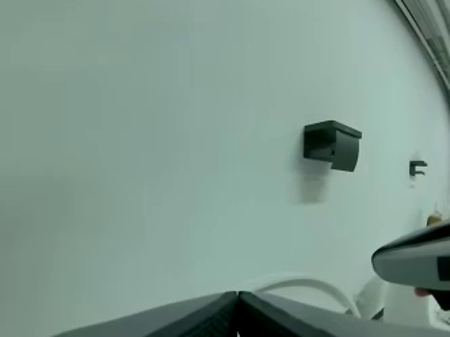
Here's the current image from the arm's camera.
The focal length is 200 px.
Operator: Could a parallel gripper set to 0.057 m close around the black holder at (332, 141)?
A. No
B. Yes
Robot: A
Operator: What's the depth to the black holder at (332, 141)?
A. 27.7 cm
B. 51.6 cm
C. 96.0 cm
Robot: B
